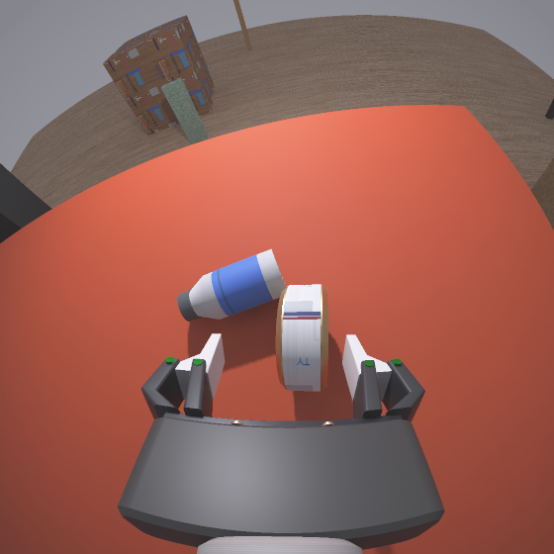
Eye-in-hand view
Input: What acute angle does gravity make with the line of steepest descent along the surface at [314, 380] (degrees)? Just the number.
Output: 35
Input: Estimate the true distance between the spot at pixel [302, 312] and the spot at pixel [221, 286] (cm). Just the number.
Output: 9.1
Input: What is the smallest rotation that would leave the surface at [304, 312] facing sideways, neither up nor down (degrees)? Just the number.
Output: 76
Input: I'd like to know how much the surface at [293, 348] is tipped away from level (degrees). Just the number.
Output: 20
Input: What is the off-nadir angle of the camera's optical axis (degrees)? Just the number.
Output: 25
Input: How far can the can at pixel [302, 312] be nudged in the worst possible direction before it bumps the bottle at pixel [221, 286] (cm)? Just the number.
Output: 0.8
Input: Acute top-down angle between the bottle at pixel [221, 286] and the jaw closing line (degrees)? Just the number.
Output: 19
